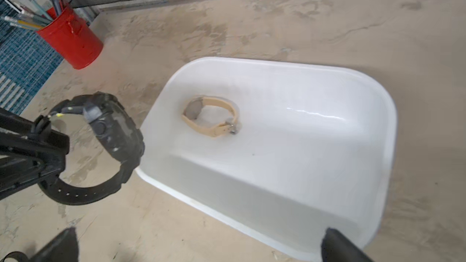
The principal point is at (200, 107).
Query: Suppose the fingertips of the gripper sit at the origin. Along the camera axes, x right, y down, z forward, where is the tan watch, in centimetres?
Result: (1.5, -3.7, 26.0)
